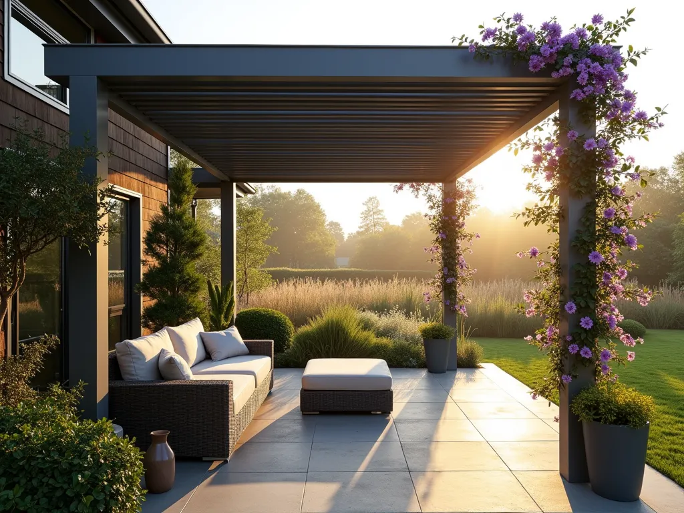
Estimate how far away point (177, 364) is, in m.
4.152
